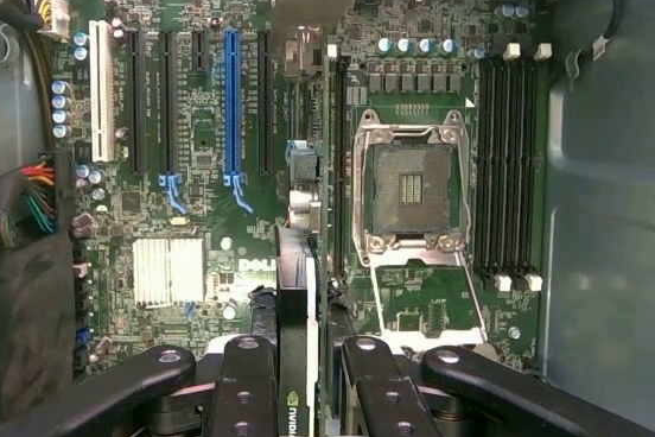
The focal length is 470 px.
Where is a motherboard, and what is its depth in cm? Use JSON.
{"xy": [189, 138], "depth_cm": 30.1}
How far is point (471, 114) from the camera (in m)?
0.304
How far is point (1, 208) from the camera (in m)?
0.233
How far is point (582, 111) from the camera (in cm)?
27.8
